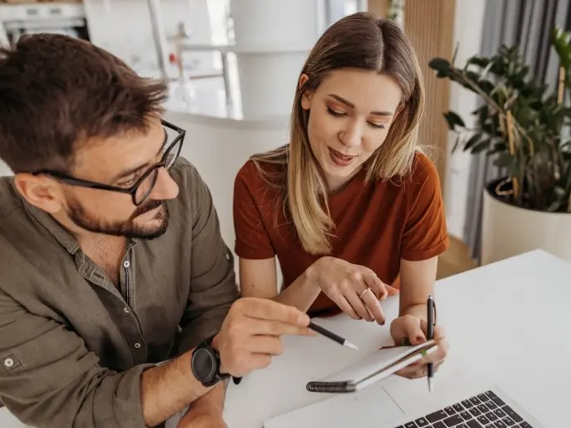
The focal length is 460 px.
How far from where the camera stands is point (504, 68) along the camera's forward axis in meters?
1.63

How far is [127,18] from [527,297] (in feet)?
8.36

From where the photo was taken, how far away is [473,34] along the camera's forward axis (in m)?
2.38

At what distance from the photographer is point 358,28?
0.95m

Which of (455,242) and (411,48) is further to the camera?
(455,242)

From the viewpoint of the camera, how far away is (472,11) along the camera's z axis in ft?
7.67

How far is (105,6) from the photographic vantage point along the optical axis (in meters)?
2.55

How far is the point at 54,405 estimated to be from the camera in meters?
0.77

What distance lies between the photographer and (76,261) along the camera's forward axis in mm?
847

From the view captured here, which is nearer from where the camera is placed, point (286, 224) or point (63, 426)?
point (63, 426)

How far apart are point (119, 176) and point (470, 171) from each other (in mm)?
2171

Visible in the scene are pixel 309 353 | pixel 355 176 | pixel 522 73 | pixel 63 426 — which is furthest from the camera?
pixel 522 73

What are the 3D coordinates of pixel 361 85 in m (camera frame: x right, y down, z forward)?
(0.15, -0.26, 0.92)

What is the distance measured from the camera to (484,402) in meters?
0.78

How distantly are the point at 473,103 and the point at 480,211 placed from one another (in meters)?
0.58

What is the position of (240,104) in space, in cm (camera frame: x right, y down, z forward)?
(-21, -52, 217)

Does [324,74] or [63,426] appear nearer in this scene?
[63,426]

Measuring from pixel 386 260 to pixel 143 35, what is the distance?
88.6 inches

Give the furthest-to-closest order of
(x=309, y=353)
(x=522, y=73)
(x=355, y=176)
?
(x=522, y=73) → (x=355, y=176) → (x=309, y=353)

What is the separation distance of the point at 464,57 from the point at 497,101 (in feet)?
3.18

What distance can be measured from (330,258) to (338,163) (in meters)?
0.22

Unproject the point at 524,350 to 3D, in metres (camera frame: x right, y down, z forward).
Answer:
(0.47, 0.27, 0.91)

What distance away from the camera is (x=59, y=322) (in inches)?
33.7
